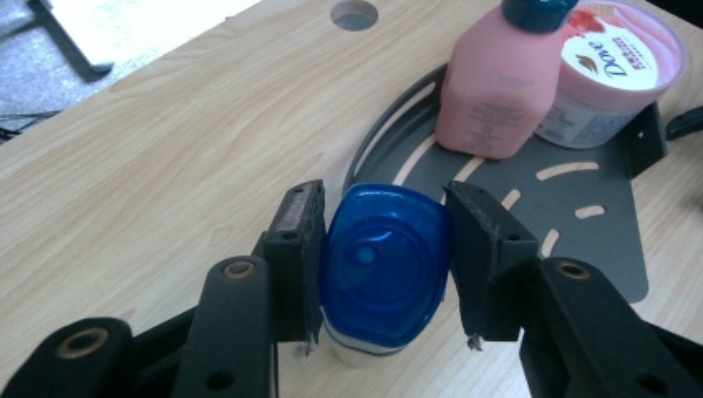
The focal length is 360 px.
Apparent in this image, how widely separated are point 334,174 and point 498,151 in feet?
0.426

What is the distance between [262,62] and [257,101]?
0.049 meters

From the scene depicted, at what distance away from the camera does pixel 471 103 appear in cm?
24.0

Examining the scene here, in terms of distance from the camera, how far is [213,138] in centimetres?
30.5

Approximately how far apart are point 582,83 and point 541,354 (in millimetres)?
243

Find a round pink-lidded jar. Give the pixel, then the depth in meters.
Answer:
(619, 57), 0.252 meters

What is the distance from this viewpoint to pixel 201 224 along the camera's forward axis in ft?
0.884

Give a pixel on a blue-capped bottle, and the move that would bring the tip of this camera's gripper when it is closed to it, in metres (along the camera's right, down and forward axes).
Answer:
(382, 264), offset (-0.001, 0.010, -0.017)

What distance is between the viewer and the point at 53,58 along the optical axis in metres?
1.165

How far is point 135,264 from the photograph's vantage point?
25.6cm

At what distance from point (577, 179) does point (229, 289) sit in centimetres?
30.4

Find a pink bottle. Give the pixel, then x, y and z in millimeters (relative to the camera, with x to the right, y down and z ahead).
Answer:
[496,87], at (91, -70, 225)

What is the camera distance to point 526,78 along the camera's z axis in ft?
0.714

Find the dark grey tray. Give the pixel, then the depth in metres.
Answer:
(582, 176), 0.290 metres

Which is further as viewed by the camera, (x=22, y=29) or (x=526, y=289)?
(x=22, y=29)

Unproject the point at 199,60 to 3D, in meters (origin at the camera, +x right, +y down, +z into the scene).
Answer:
(-0.146, -0.134, 0.345)

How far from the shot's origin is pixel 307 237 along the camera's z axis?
8.4 cm

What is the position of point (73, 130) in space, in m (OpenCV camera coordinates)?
(-0.239, -0.060, 0.307)

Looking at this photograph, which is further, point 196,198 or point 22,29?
point 22,29

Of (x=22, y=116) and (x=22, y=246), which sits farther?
(x=22, y=116)

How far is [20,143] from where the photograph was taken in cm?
30.0
